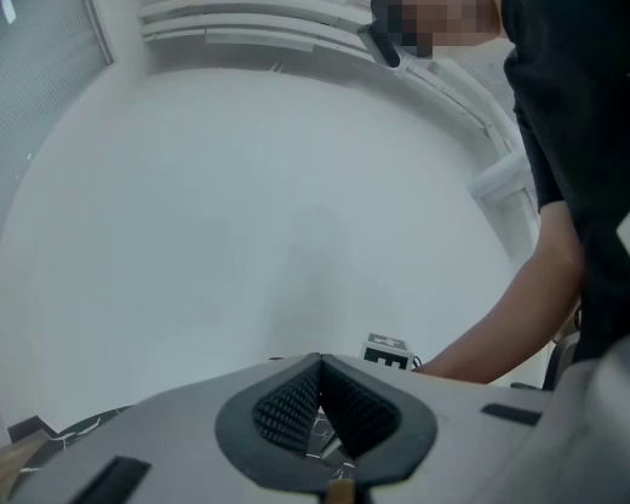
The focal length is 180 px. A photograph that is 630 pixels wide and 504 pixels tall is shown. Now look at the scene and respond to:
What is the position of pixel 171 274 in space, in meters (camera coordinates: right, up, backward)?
(-0.545, -0.078, -0.590)

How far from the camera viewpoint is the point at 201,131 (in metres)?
0.796

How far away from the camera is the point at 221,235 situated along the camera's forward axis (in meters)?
0.673

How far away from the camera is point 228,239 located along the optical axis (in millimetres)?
675

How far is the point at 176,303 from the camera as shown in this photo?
567mm

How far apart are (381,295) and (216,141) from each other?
1.086m

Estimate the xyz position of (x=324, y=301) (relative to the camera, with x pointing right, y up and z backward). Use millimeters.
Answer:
(35, -190, -687)

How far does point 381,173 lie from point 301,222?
22.17 inches

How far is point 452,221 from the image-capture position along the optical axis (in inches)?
39.28

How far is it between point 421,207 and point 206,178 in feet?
3.657

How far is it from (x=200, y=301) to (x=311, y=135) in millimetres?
973

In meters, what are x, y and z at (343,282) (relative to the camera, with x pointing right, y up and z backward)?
(0.115, -0.125, -0.724)

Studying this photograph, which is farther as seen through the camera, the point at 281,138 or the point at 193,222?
the point at 281,138

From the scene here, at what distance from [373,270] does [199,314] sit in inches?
28.25

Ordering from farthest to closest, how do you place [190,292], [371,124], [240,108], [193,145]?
1. [371,124]
2. [240,108]
3. [193,145]
4. [190,292]

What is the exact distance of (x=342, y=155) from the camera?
0.925 metres

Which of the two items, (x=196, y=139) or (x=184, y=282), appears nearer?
(x=184, y=282)

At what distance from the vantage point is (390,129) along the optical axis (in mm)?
1118

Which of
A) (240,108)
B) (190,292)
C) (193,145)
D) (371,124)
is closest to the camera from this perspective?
(190,292)

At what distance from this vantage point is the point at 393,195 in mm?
925

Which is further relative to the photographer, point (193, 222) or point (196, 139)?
point (196, 139)

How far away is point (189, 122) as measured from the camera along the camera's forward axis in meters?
0.800

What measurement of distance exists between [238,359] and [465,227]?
1481mm
